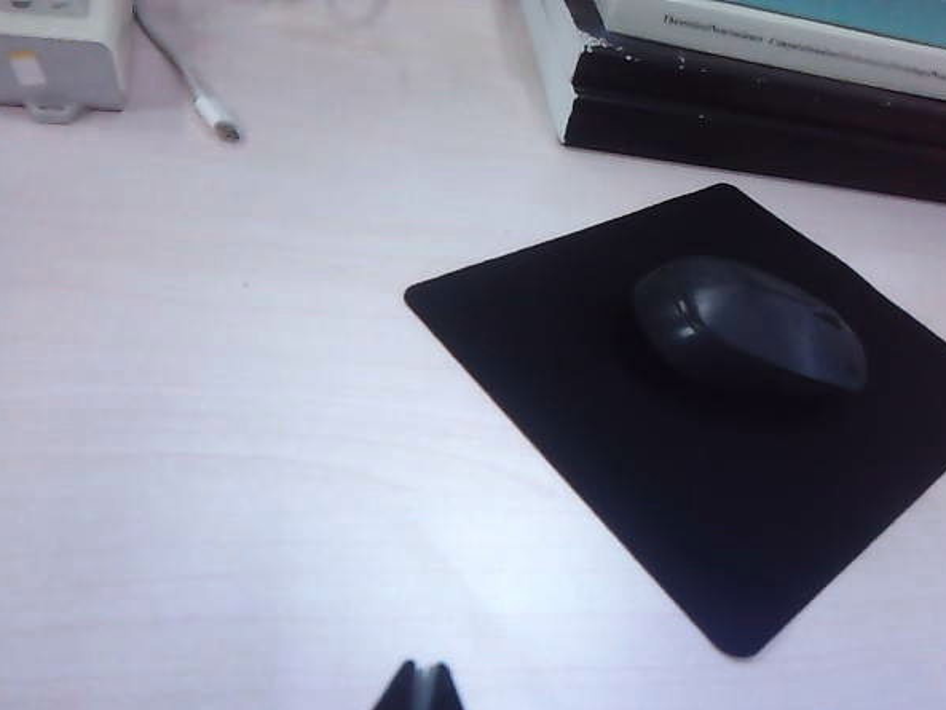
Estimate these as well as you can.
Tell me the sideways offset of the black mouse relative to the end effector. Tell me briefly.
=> It's 9.5 centimetres to the right.
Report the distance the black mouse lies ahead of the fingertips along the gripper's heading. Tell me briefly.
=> Looks like 17.8 centimetres.
